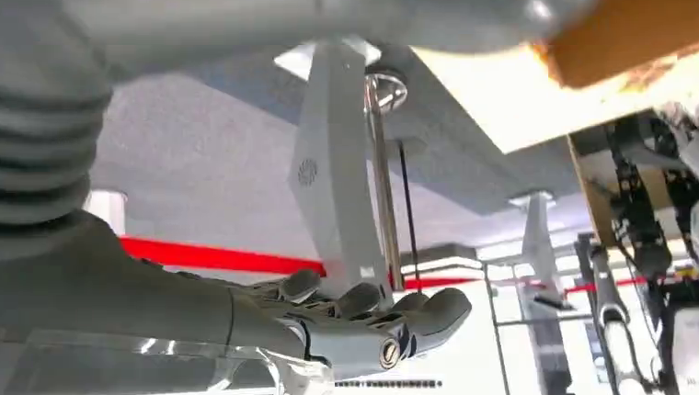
**Estimate the distance from the camera to the spot at pixel 332,119. (in feet) Answer in a sentence.**
The spot at pixel 332,119 is at a depth of 4.3 feet.

**am i right that the spot at pixel 332,263 is further from camera than the spot at pixel 202,94**
No

**Tell me the distance from the viewpoint to the spot at pixel 352,77. (in feet) Answer in a sentence.**
The z-distance from the camera to the spot at pixel 352,77 is 4.7 feet.

